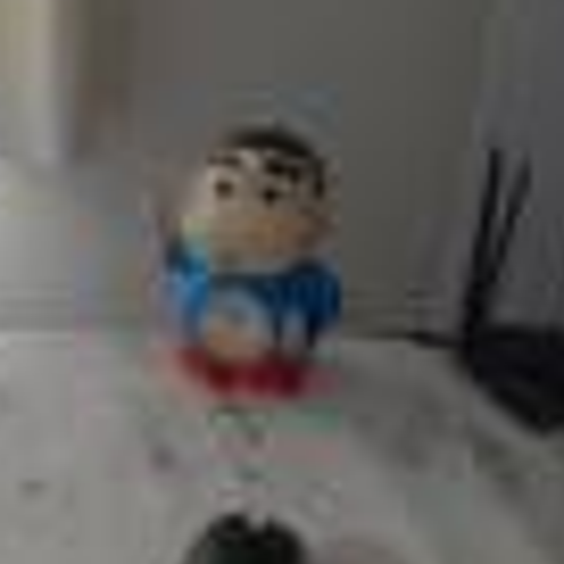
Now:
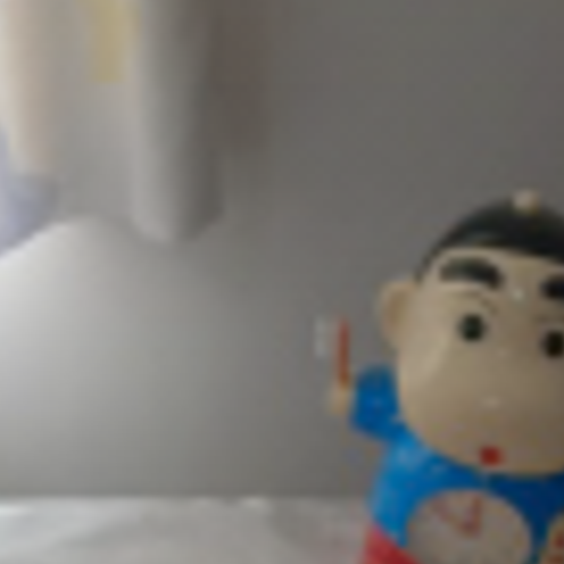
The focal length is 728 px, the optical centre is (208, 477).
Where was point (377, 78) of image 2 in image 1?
[213, 58]
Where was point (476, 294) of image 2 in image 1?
[226, 171]
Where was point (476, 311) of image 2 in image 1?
[224, 179]
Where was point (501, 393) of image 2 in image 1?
[238, 224]
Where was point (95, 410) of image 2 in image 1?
out of view
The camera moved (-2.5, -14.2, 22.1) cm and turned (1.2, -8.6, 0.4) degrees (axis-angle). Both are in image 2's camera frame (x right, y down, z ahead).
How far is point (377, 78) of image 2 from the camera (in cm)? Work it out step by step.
Same point in image 1: (213, 58)
Lens distortion: too large to triangulate
Depth ≈ 53.0 cm
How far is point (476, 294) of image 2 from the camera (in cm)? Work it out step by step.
Same point in image 1: (226, 171)
Lens distortion: too large to triangulate
Depth ≈ 28.8 cm
